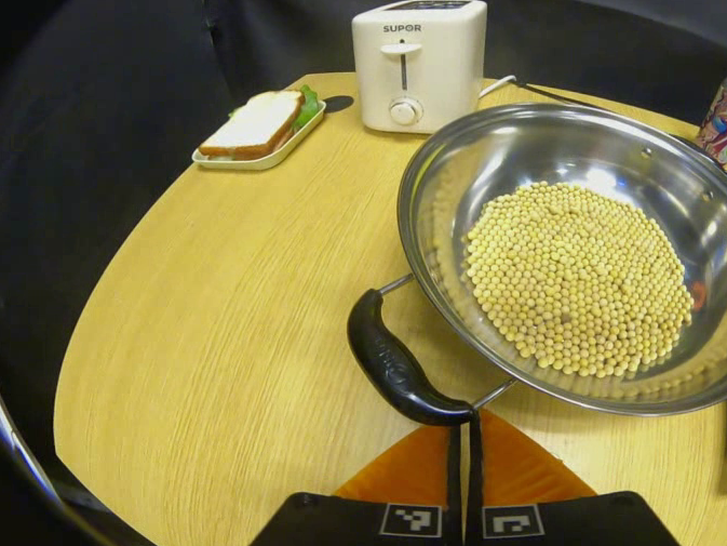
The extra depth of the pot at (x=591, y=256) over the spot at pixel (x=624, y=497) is 15.3 centimeters.
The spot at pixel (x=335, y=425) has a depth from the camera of 18.5 centimeters.
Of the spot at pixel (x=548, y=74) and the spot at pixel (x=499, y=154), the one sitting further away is the spot at pixel (x=548, y=74).
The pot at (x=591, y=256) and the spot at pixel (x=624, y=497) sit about 20.1 centimeters from each other.
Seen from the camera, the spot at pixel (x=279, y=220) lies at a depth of 30.1 centimeters.
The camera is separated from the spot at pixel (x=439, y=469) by 9.7 centimeters.
